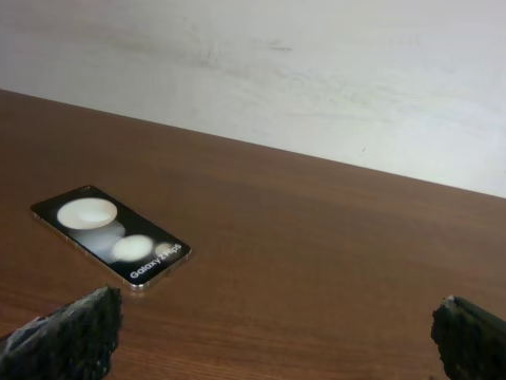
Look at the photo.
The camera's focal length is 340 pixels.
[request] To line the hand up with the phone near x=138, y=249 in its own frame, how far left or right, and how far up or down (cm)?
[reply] 14.2cm to the left and 12.5cm down.
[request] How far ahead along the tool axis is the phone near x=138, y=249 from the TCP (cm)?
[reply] Roughly 20.2cm.
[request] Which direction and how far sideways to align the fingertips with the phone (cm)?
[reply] 14.2cm to the left.
